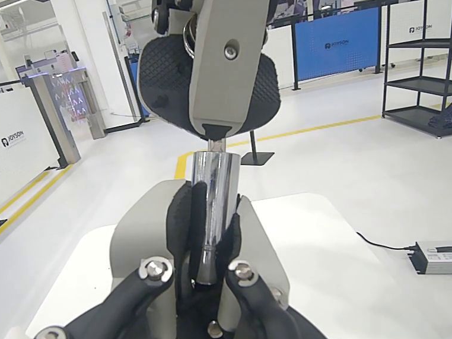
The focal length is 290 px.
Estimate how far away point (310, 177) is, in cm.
210.6
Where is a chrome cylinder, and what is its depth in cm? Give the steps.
Location: (215, 169)
Edge pixels: (208, 284), (218, 143)
Size in the image = √((218 - 208)² + (284 - 143)²) = 141 px
True size ≈ 5.4 cm
Distance = focal length · true size / size in the image = 290 · 5.4 / 141 = 11.1 cm
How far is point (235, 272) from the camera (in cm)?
8.8
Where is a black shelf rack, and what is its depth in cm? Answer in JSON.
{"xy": [415, 114], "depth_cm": 257.4}
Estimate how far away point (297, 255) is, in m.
0.497
